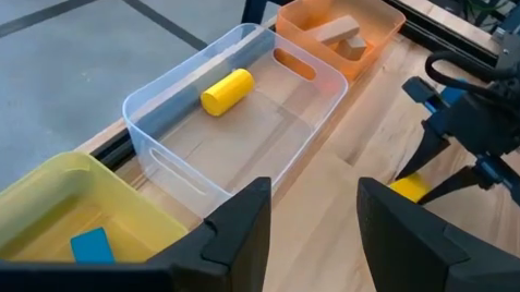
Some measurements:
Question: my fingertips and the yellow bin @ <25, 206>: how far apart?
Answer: 253 mm

